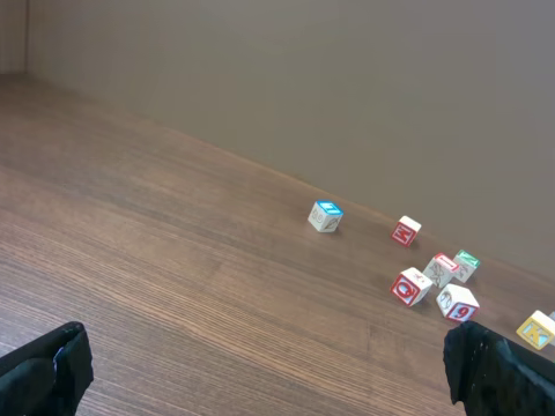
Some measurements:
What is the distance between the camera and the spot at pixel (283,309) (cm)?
35.6 cm
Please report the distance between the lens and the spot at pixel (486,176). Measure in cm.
57.9 cm
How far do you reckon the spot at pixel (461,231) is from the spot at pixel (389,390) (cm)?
39.0 cm
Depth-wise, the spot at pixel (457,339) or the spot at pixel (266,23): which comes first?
the spot at pixel (457,339)
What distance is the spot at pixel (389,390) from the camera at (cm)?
31.6 cm
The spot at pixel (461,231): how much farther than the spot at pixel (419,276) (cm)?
18.9 cm
